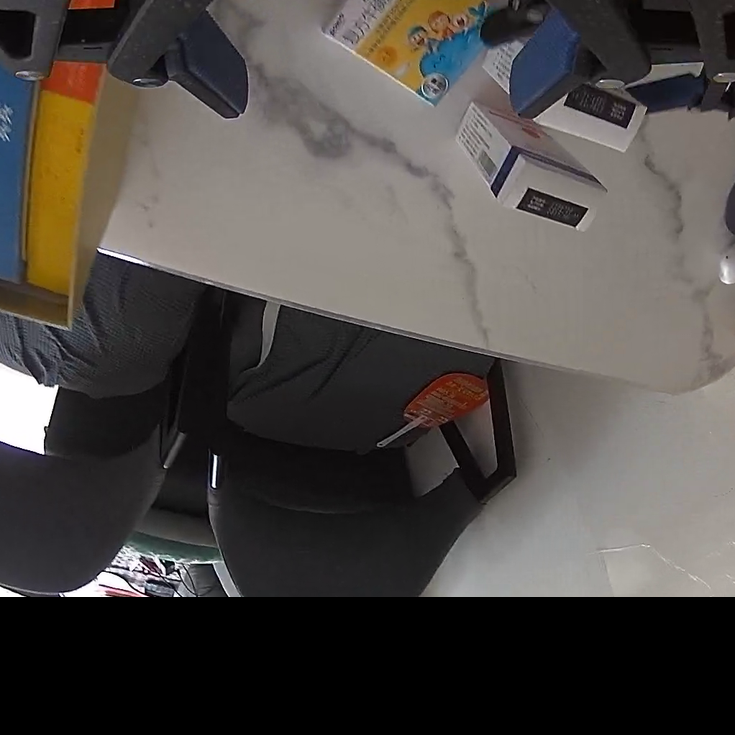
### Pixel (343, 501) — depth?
From where the picture was taken, pixel (343, 501) is about 1038mm away.

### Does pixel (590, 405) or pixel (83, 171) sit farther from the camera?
Between pixel (590, 405) and pixel (83, 171), the one lying at greater depth is pixel (590, 405).

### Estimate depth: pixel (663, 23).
The depth of pixel (663, 23) is 72mm.

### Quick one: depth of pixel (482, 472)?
The camera sees pixel (482, 472) at a depth of 944mm.

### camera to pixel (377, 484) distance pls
From the viewpoint of this photo, pixel (377, 484) is 1108mm away.

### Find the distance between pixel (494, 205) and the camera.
The depth of pixel (494, 205) is 362mm.

